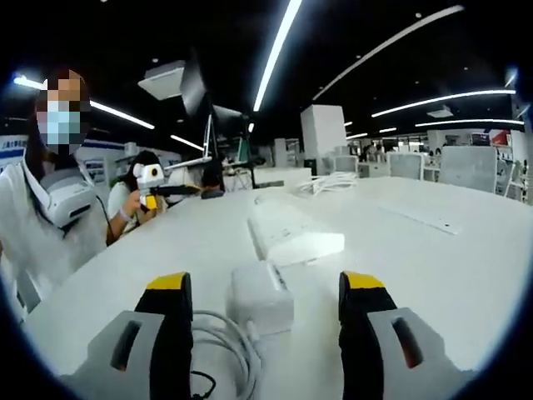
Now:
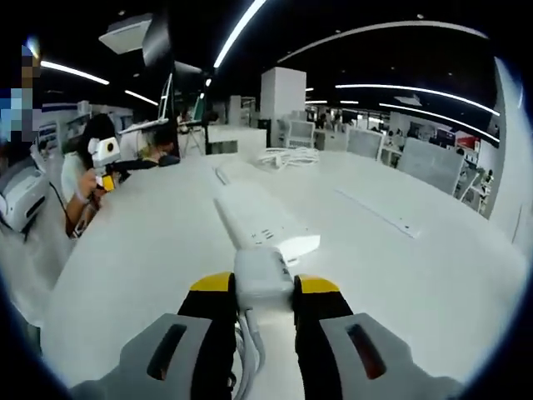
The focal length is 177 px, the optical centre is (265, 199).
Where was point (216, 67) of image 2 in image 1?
[255, 110]
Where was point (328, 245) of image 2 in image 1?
[359, 249]
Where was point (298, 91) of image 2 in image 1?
[337, 126]
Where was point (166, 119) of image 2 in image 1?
[209, 157]
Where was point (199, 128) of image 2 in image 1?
[245, 171]
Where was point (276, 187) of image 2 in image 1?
[311, 207]
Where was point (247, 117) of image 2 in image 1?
[294, 160]
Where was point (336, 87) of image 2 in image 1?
[372, 116]
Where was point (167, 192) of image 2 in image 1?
[206, 215]
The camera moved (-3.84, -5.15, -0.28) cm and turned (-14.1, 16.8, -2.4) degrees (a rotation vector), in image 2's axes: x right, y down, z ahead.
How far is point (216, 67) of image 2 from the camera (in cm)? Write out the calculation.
In image 1: (255, 110)
Lens distortion: too large to triangulate
Estimated depth ≈ 369.1 cm
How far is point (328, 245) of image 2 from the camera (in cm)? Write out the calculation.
In image 1: (359, 249)
Lens distortion: too large to triangulate
Estimated depth ≈ 22.8 cm
